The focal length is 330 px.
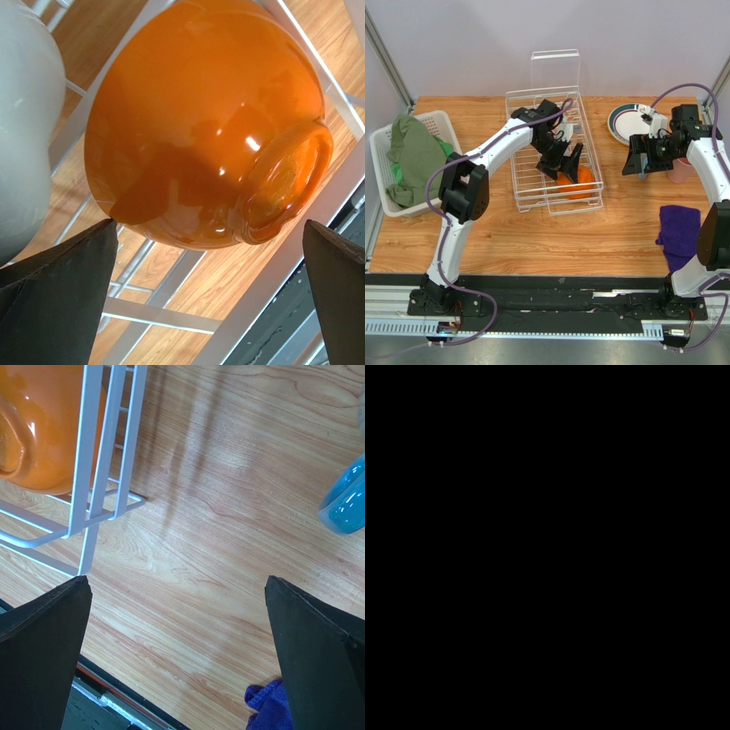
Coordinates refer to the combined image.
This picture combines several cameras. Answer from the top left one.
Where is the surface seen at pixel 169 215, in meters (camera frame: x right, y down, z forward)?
(-0.004, 0.012, 0.118)

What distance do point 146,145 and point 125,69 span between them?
0.083 feet

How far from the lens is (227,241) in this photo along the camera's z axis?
0.430ft

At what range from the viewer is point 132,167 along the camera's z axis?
0.365 feet

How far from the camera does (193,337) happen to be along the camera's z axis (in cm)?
35.5

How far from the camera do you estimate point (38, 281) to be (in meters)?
0.083

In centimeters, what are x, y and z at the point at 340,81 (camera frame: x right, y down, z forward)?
(14.2, -9.1, 28.4)

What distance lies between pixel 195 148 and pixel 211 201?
20 millimetres

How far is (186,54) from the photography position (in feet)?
0.345

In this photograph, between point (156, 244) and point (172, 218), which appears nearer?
point (172, 218)

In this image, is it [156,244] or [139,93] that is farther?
[156,244]

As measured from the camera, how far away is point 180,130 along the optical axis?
0.342 feet

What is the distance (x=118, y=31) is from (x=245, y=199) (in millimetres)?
121

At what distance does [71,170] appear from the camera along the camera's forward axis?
199 mm

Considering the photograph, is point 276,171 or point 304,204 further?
point 304,204

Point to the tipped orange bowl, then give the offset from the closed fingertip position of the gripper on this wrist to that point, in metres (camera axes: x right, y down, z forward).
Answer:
(202,114), offset (-0.006, -0.042, -0.045)

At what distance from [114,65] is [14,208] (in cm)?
5.4

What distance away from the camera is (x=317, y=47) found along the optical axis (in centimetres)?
25.0
